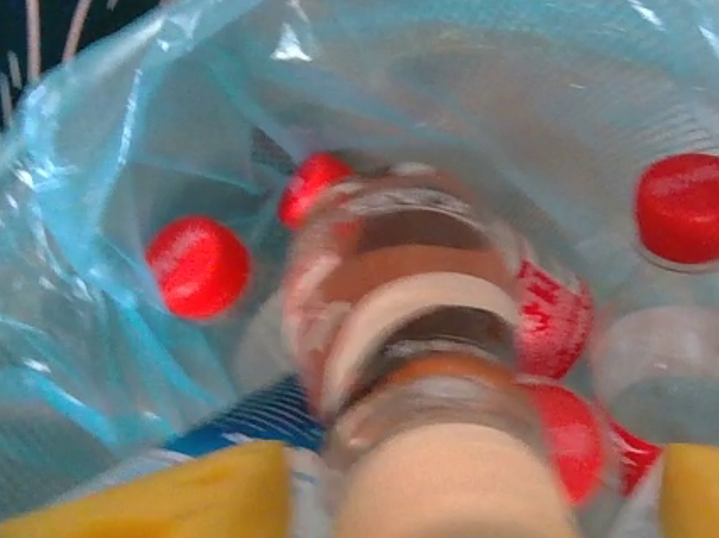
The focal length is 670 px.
For the light-blue bag located at (482, 0) to get to the red cap located at (200, 263), it must be dragged across the image to the left.
Toward the light-blue bag located at (482, 0), the red cap located at (200, 263) must move in the image in this vertical direction: up.
